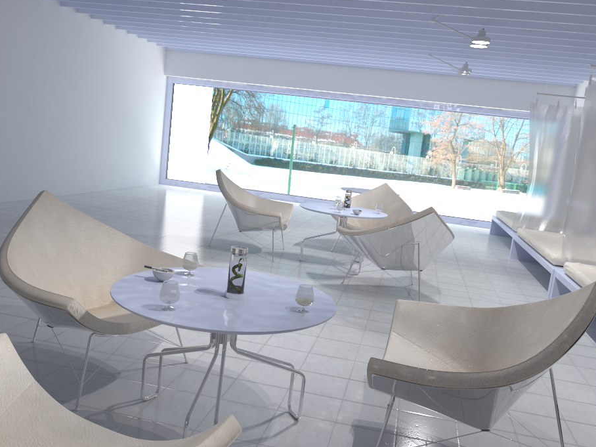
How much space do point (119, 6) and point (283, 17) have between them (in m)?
2.23

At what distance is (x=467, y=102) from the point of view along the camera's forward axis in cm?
962

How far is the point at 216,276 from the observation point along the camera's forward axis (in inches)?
94.4

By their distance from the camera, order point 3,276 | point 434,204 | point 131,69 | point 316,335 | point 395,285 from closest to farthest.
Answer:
point 3,276 → point 316,335 → point 395,285 → point 131,69 → point 434,204

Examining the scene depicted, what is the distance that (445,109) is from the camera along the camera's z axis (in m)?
9.86

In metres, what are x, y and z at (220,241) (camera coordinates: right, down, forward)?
(-0.80, 0.19, 6.01)

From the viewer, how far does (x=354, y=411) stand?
251cm

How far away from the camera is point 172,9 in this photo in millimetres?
7194

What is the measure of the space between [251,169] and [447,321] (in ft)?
33.1

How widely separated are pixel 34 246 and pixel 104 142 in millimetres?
6792

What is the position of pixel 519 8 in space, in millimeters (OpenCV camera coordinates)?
(1936, -1881, 5108)

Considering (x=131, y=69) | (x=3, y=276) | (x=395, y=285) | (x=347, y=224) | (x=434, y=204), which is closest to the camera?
(x=3, y=276)

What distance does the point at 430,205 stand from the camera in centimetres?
1168

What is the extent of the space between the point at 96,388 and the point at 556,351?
1805mm

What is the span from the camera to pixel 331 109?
38.9ft

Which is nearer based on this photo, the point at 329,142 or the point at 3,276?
the point at 3,276

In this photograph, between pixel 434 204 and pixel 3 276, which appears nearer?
pixel 3 276

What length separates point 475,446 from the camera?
2320 mm

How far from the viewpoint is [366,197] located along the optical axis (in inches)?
258

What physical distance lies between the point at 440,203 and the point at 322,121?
290cm

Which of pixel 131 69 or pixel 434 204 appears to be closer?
pixel 131 69

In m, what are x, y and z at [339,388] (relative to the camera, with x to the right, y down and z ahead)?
(0.20, 0.78, 2.72)

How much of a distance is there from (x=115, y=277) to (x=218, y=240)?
321 centimetres
